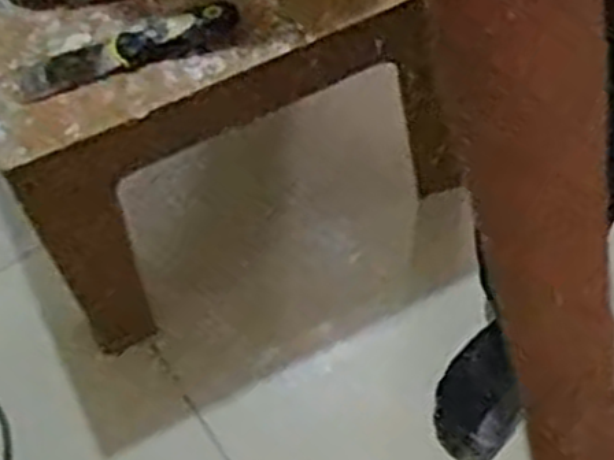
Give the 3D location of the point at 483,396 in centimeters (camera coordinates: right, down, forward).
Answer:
(21.1, 19.9, 127.7)

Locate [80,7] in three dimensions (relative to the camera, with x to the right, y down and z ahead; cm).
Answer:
(-19.8, -19.6, 95.5)

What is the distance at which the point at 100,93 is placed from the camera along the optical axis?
0.93 meters

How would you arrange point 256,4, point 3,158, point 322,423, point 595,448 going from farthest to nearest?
point 322,423, point 256,4, point 3,158, point 595,448

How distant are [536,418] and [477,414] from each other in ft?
2.78

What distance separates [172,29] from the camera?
0.94 metres

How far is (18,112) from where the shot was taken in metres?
0.91

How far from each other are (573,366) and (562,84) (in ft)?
0.40

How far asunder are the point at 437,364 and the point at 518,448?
0.14 meters

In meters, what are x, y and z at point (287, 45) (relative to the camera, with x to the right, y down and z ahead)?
(-0.018, -0.166, 0.959)

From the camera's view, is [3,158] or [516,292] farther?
[3,158]

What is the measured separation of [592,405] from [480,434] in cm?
84.3

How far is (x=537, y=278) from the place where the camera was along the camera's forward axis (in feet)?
1.50

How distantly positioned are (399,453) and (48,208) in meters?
0.55

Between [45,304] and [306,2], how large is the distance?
1.802ft

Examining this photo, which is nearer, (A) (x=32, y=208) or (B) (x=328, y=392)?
(A) (x=32, y=208)

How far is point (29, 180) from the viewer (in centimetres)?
90.6

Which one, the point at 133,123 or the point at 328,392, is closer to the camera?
the point at 133,123

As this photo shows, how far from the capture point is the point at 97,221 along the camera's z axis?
97.4cm

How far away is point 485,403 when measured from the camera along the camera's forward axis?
127.7cm

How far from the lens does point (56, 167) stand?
36.07 inches

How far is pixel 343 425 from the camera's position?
1.26 meters

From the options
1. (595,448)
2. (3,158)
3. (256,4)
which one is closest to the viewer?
(595,448)
